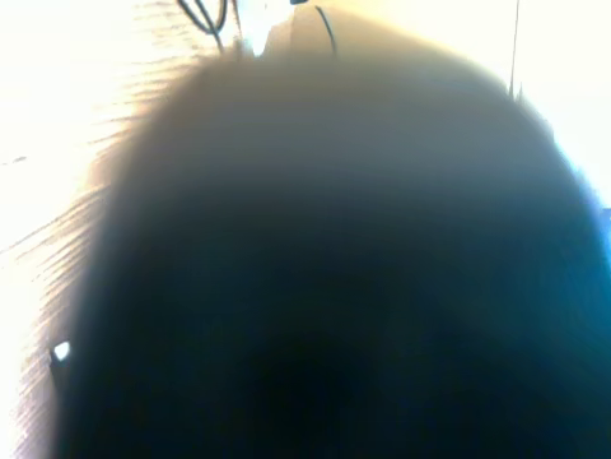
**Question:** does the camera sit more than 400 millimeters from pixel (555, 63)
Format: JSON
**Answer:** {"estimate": true}

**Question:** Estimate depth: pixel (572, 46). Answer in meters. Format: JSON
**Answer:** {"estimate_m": 0.813}

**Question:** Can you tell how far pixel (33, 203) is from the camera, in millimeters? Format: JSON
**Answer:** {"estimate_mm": 201}

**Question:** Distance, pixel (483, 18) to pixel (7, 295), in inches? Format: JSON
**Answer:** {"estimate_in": 34.9}

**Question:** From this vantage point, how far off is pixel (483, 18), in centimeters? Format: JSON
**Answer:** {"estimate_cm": 78.9}

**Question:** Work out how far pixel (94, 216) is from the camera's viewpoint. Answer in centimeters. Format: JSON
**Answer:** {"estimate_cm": 24.2}

